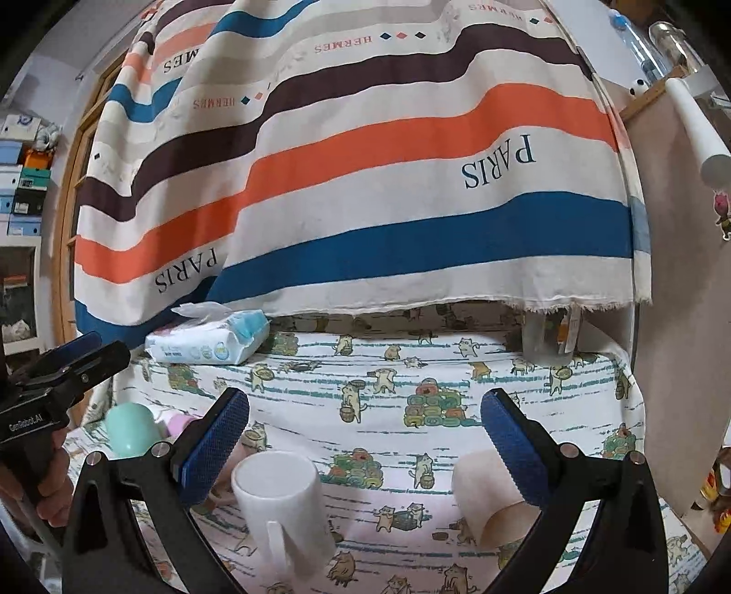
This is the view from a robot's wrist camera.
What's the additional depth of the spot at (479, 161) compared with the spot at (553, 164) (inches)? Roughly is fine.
3

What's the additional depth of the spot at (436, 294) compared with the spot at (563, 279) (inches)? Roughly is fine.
5

